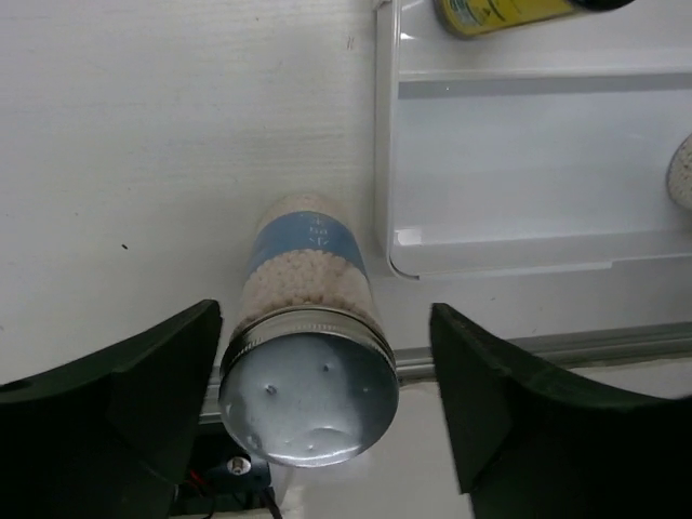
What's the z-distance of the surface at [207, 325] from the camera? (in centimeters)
About 13.6 centimeters.
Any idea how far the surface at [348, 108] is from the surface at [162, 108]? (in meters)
Just about 0.101 meters.
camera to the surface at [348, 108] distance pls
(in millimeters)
I'd say 237 millimeters.
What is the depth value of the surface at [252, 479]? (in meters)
Estimated at 0.347 meters.
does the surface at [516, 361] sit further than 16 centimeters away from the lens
no
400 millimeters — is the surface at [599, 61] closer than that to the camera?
yes
